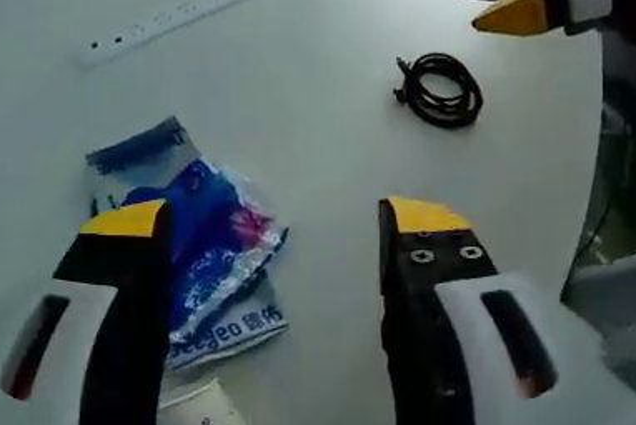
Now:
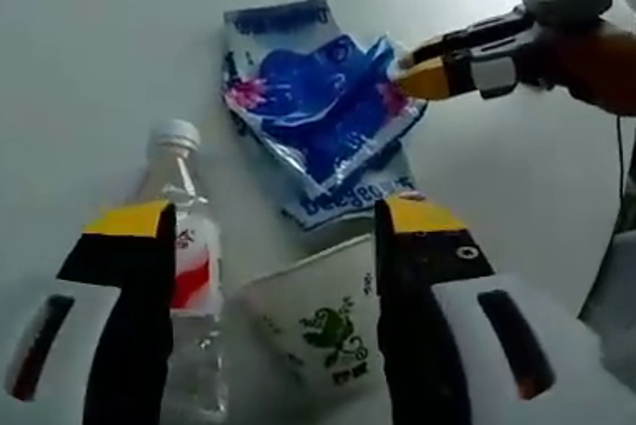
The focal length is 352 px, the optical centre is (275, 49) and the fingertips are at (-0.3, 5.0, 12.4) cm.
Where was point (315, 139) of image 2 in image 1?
[170, 286]
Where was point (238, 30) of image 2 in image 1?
[100, 172]
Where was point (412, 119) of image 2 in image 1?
[272, 247]
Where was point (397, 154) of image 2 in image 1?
[262, 282]
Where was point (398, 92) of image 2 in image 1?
[257, 217]
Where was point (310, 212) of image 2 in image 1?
[173, 355]
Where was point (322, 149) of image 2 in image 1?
[176, 295]
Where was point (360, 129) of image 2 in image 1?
[214, 271]
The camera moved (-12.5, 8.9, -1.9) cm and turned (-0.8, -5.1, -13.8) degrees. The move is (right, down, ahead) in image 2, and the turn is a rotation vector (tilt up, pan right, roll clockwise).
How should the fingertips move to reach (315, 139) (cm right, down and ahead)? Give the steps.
Same point in image 1: (170, 286)
Lens distortion: too large to triangulate
Depth ≈ 23.1 cm
Right of the camera ≈ 2.7 cm
Down from the camera ≈ 6.1 cm
Offset = (right, down, depth) - fingertips = (2.7, 6.1, 23.1) - (-0.3, 5.0, 12.4) = (3.0, 1.1, 10.7) cm
Would closing now pinch that exact spot? no
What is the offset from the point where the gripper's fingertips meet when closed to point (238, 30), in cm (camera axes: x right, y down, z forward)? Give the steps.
Same point in image 1: (100, 172)
Lens distortion: too large to triangulate
Depth ≈ 32.1 cm
Right of the camera = (x - centre x) × depth / focal length = (238 - 275) × 32.1 / 352 = -3.4 cm
Down from the camera = (y - centre y) × depth / focal length = (30 - 49) × 32.1 / 352 = -1.7 cm
Offset = (right, down, depth) - fingertips = (-3.4, -1.7, 32.1) - (-0.3, 5.0, 12.4) = (-3.1, -6.7, 19.7) cm
Would closing now pinch that exact spot? no
